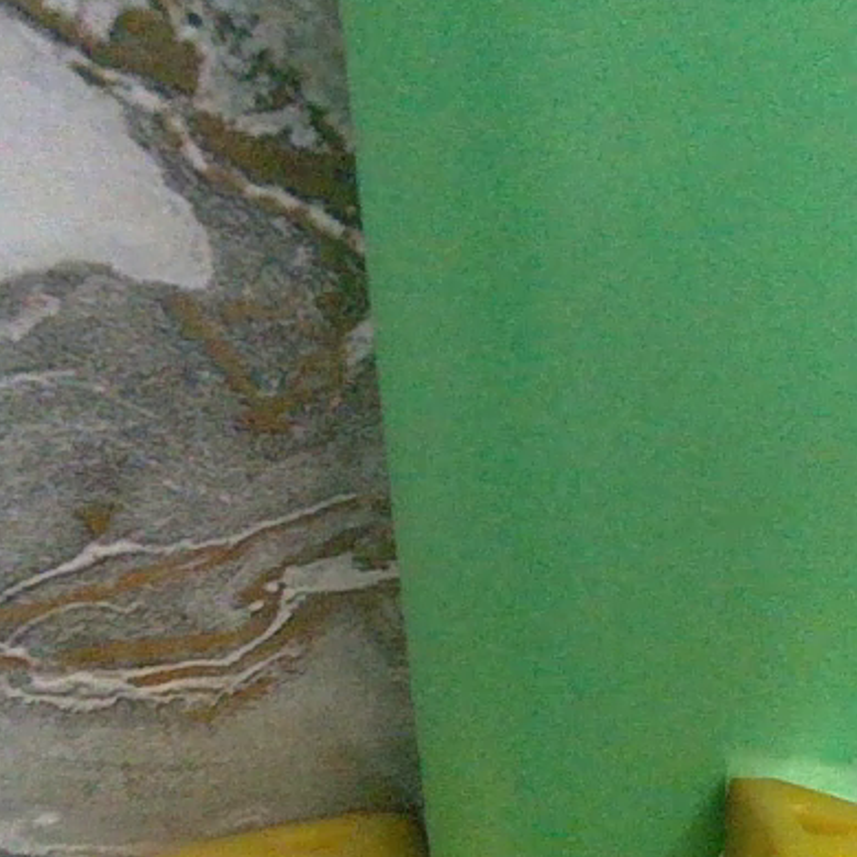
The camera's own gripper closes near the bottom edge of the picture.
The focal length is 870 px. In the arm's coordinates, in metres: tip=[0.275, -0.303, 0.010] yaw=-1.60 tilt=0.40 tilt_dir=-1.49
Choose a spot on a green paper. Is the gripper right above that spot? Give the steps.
Green paper: at (763, 271)
Where the gripper would land: (554, 828)
Error right in the image ≈ 0.019 m
Error up in the image ≈ 0.058 m
Image right, in the arm's axes = (cos(yaw), sin(yaw)) = (cos(-1.60), sin(-1.60)) = (-0.029, -1.000)
Image up, in the arm's axes = (-sin(yaw), cos(yaw)) = (1.000, -0.029)
Move = error right × image right + error up × image up = 0.019 × (-0.029, -1.000) + 0.058 × (1.000, -0.029) = (0.057, -0.021) m
Goal = tip + move = (0.275, -0.303) + (0.057, -0.021) = (0.332, -0.324) m
Distance to move = √(0.057² + (-0.021)²) = 0.061 m
Lined up (within 0.02 m)? 0.061 ≥ 0.02, so no
